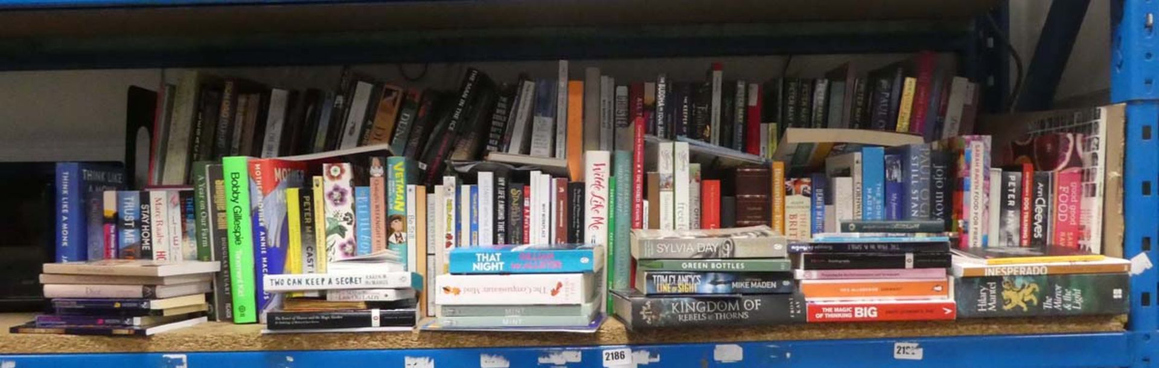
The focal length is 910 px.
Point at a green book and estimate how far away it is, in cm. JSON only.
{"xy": [240, 239], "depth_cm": 124.6}
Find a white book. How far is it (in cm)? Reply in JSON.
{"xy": [514, 288], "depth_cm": 115.6}
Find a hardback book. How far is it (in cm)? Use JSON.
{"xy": [707, 309], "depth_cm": 116.0}
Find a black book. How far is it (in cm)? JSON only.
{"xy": [340, 318], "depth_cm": 118.3}
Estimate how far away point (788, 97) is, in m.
1.488
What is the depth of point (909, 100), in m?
1.431
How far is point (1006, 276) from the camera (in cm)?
117.0
